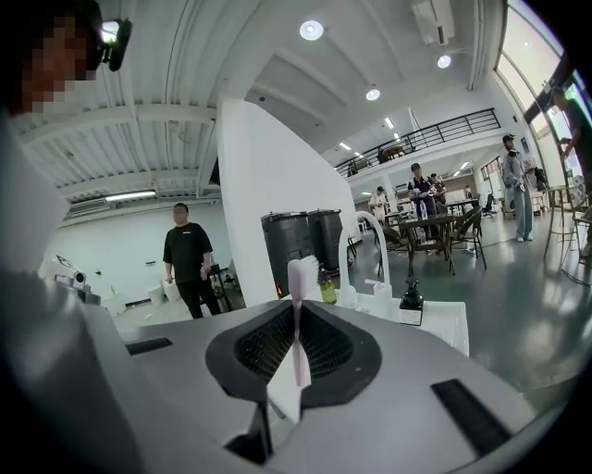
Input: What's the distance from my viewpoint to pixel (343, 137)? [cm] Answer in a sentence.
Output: It's roughly 452 cm from the lens.
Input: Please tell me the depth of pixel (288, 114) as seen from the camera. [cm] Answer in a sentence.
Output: That's 385 cm.
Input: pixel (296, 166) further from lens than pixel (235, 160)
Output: Yep.
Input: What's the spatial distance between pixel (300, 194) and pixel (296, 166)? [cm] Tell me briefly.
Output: Estimated: 59 cm.
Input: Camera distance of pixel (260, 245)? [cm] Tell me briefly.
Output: Approximately 112 cm.
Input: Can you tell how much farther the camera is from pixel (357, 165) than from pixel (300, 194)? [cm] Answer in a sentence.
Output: The gap is 289 cm.
